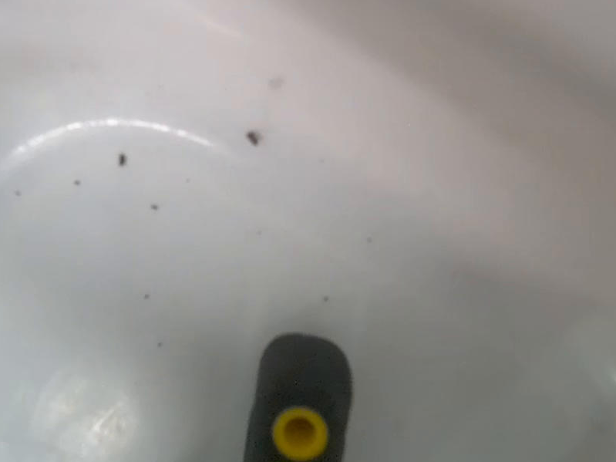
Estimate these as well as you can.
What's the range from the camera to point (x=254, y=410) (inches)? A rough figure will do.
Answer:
3 in
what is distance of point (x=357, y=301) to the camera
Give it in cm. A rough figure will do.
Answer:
9 cm
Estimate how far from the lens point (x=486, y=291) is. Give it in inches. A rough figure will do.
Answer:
4 in
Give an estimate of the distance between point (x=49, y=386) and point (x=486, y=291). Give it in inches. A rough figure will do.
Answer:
3 in
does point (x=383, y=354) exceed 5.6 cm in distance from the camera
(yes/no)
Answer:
Yes
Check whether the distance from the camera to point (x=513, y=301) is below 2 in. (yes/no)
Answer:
No
